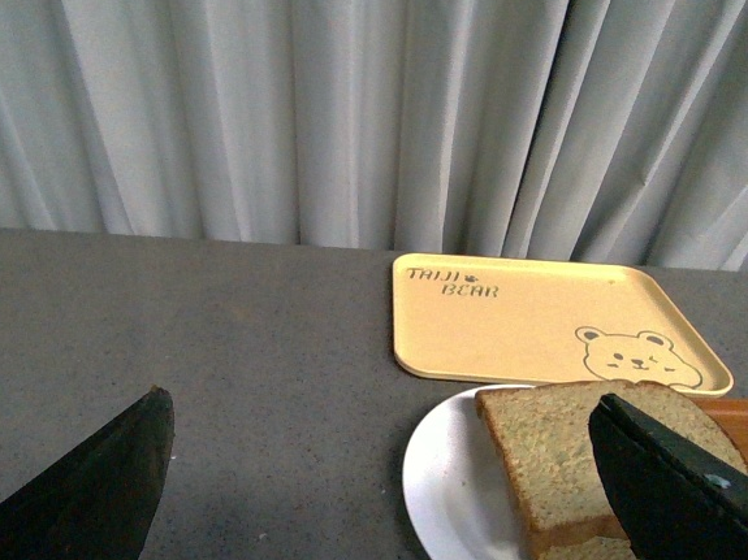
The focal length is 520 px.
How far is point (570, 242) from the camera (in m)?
0.655
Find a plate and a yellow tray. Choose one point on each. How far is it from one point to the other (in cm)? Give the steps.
Plate: at (463, 517), depth: about 34.4 cm
Yellow tray: at (478, 320), depth: about 55.7 cm
Gap across the image: about 14.1 cm
Depth gap = 55.7 - 34.4 = 21.3 cm
Total distance = sqrt(gap across the image^2 + depth gap^2) = sqrt(14.1^2 + 21.3^2) = 25.5 cm
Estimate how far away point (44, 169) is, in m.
0.675
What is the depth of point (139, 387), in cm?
46.2
